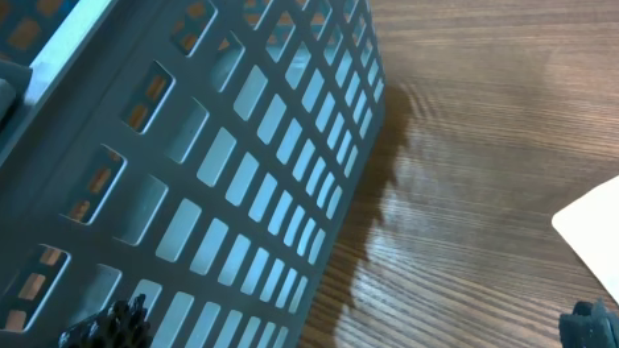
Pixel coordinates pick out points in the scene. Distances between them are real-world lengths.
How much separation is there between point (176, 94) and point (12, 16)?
0.901ft

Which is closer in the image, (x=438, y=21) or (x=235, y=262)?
(x=235, y=262)

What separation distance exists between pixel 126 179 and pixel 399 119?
29.1 cm

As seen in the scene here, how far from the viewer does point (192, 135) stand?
19.6cm

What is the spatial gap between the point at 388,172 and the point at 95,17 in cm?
29.0

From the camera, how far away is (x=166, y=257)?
19.0cm

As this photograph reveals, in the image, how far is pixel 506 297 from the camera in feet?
0.951

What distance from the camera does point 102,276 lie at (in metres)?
0.160

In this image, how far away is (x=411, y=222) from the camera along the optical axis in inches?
13.74

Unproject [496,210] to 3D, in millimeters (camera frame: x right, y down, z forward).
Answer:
(147, 28, 321)

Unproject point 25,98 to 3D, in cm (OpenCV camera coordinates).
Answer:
(-7.3, -2.0, 11.8)

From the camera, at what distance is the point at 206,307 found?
0.219m

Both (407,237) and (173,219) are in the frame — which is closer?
(173,219)

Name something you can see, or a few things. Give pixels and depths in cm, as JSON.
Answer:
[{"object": "basket", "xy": [195, 135], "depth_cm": 18.9}]

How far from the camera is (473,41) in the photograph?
0.407 metres

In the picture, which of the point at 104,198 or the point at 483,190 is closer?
the point at 104,198

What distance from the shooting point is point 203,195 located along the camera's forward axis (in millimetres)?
199

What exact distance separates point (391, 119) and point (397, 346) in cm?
20.5
